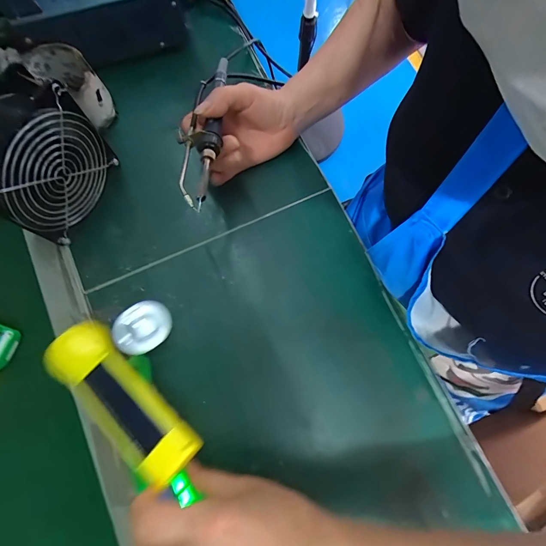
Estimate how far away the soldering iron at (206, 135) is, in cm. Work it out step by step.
Edge pixels: (226, 58), (184, 197)
True size across the line of sight ≈ 13.8 cm
Size in the image = √((226 - 184)² + (197 - 58)²) = 145 px
Focal length ≈ 300 px
Distance from the camera = focal length · true size / size in the image = 300 · 13.8 / 145 = 28.6 cm
